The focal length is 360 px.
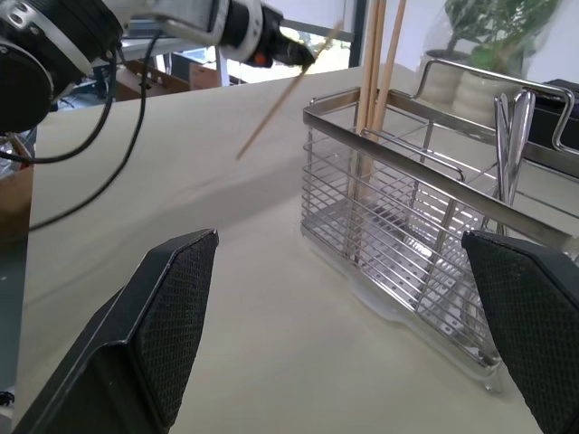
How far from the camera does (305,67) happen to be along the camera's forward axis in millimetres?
372

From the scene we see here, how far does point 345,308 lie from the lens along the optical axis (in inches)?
11.62

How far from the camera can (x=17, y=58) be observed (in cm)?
22.6

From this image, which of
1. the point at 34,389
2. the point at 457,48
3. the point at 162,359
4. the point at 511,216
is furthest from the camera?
the point at 457,48

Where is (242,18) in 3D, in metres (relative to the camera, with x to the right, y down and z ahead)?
(-0.038, -0.182, 0.323)

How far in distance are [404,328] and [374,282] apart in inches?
1.68

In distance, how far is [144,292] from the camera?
2.57 inches

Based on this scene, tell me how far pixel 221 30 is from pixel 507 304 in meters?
0.323

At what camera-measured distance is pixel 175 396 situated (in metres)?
0.070

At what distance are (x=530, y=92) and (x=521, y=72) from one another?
0.598 meters

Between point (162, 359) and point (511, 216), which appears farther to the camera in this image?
point (511, 216)

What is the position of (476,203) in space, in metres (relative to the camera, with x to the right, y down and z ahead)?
(0.102, -0.007, 0.189)

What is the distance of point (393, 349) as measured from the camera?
266 millimetres

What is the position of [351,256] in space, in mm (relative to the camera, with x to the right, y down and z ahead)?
(59, 35, 320)

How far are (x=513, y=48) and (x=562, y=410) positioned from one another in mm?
741

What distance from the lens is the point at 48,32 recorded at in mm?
241

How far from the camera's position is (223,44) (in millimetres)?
337

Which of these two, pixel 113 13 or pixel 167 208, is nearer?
pixel 113 13

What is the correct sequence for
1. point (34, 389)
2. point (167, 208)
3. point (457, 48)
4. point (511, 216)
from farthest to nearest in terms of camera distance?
point (457, 48), point (167, 208), point (34, 389), point (511, 216)

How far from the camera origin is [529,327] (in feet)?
0.237

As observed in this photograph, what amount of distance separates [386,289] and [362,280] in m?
0.028

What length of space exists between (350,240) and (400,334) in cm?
8.5

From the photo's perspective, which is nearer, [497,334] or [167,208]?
[497,334]
